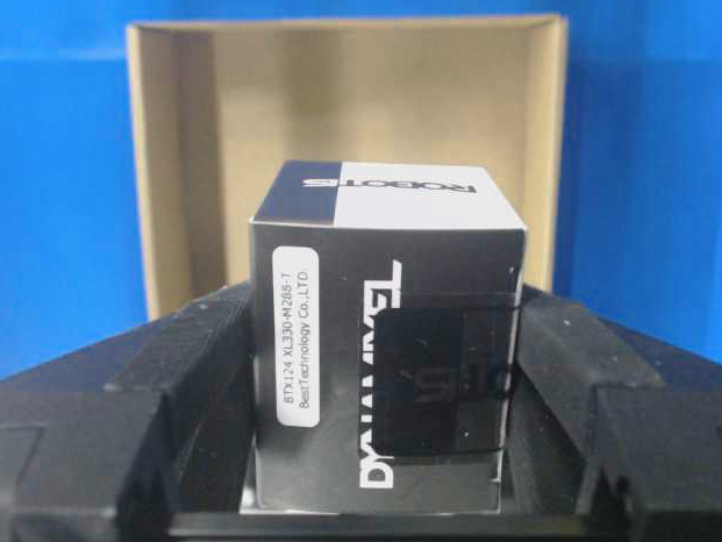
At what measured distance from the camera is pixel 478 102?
1.453 ft

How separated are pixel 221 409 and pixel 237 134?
0.346 metres

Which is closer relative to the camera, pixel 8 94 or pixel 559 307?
pixel 559 307

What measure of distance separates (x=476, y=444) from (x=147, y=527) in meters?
0.069

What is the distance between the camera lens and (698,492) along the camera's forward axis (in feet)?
0.254

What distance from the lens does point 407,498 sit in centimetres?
13.8

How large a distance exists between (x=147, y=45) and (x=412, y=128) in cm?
15.6

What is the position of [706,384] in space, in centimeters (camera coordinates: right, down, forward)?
(4.4, 1.4, 9.6)

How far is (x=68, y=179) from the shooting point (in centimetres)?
46.6

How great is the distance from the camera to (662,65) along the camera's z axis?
434 mm

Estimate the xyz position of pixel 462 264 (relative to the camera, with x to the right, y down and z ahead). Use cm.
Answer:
(1.6, -0.1, 12.2)

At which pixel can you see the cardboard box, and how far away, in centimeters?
[161,166], 41.4 centimeters

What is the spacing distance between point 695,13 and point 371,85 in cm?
18.5

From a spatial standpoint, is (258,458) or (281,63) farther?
(281,63)

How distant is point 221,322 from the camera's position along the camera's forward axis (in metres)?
0.122

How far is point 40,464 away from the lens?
0.080 metres

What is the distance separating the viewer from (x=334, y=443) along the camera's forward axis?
13.4cm

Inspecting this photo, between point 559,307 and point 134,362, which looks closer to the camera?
point 134,362
